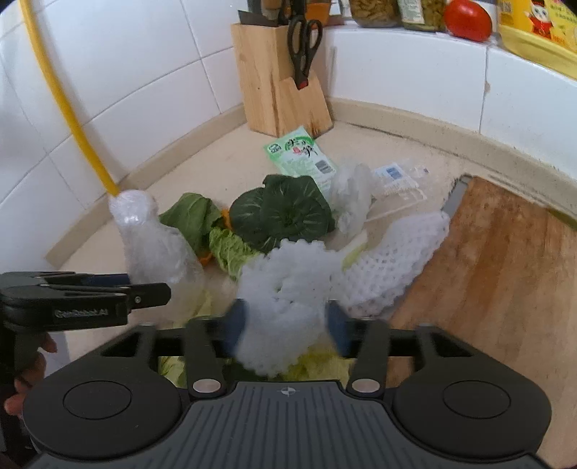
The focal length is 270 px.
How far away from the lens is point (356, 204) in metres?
0.230

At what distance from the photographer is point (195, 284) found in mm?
219

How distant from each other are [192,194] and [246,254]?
4.71 inches

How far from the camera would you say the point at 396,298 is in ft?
0.640

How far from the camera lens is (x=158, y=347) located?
0.080 m

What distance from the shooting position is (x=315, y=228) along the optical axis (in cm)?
25.4

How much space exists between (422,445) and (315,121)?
439mm

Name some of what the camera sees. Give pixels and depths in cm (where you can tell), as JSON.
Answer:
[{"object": "white foam net", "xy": [285, 289]}, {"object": "knife block", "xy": [278, 79], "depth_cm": 34.0}, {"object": "wooden cutting board", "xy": [498, 274], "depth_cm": 17.5}, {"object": "clear wrapper", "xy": [397, 180]}, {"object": "green packet", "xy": [299, 153], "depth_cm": 36.5}]

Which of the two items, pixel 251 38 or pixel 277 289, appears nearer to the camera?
pixel 277 289

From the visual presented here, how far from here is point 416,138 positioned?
355mm

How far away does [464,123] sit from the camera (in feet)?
0.944

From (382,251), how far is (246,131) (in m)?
0.400

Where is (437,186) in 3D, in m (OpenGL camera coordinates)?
(0.182, 0.073, -0.287)

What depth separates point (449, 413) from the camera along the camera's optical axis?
1.68 inches

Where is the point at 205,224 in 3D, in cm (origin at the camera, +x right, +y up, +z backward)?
(-9.0, 2.4, -28.6)

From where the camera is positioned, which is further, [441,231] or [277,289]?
[441,231]

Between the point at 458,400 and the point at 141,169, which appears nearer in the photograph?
the point at 458,400

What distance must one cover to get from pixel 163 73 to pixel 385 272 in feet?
1.567
